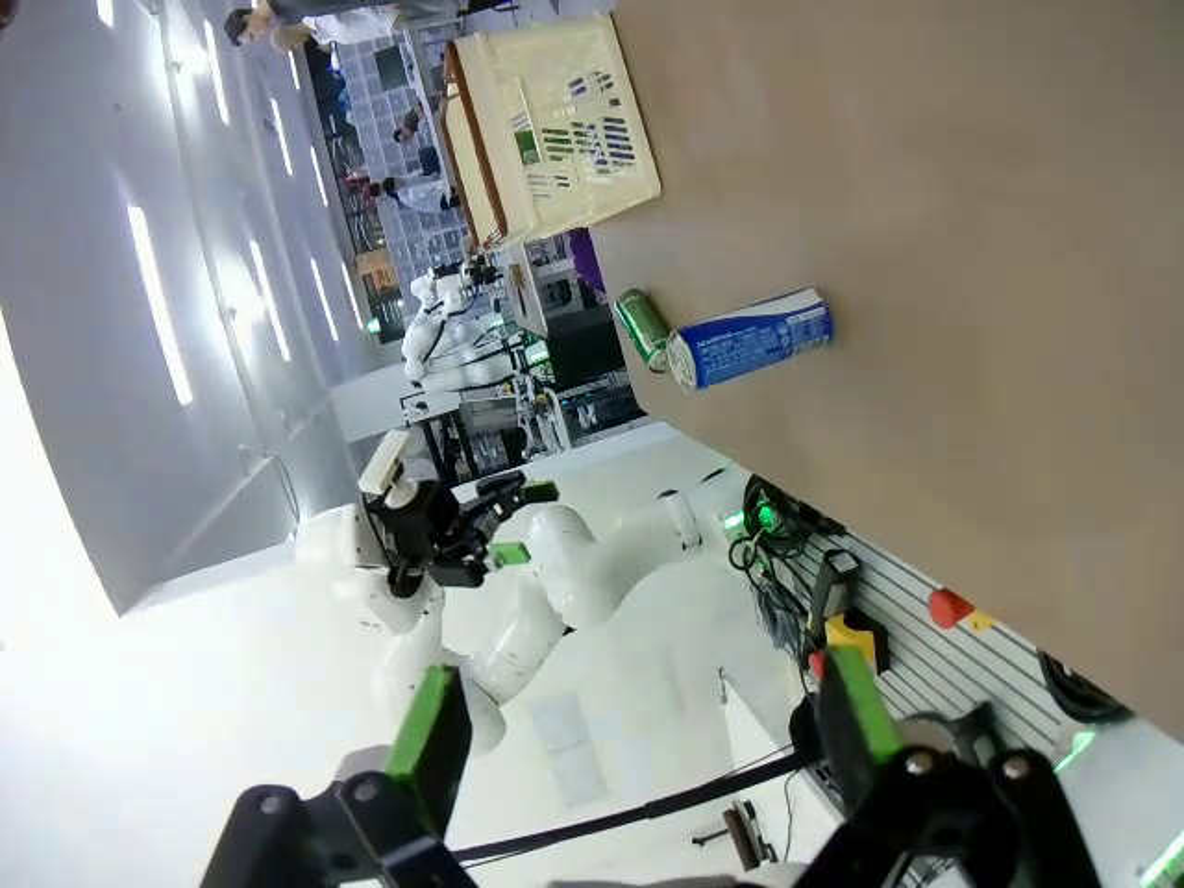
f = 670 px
Would carrying the blue can at 716,350 to the green can at 635,309 move it farther from the camera or closer to the camera?
farther
What vertical direction in the picture is the green can at 635,309 from the basket at 544,134, up or down?
down
With fingers that open to 2 centimetres, is the blue can at 716,350 too wide for the gripper to close around it? Answer yes or no.
yes
